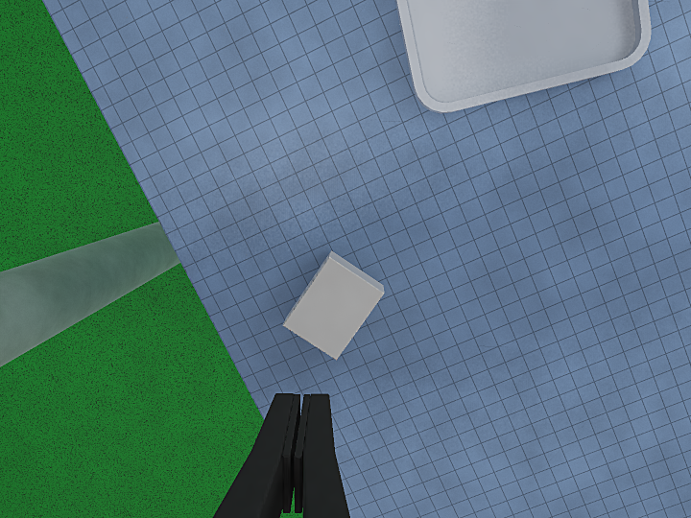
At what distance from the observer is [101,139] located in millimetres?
1133

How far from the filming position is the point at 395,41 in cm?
39.2

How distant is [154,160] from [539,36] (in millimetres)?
316

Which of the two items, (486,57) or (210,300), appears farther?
(210,300)

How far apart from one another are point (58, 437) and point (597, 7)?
1.431m

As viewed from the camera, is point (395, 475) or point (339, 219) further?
point (395, 475)

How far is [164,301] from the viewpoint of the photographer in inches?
47.34

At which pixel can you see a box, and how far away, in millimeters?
[334,305], 407 millimeters

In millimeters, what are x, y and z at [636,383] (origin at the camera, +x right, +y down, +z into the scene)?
(250, 107, 439)

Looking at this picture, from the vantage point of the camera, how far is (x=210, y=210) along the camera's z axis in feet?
1.388

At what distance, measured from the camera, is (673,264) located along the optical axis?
1.370 feet

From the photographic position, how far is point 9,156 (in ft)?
3.768

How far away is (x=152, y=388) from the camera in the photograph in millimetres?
1248

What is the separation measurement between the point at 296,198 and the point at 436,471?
0.275 metres

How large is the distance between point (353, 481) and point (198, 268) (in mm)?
238

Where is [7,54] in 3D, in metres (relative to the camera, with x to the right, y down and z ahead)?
(-0.730, -0.442, 1.105)

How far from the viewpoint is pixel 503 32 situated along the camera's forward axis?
38.5 cm
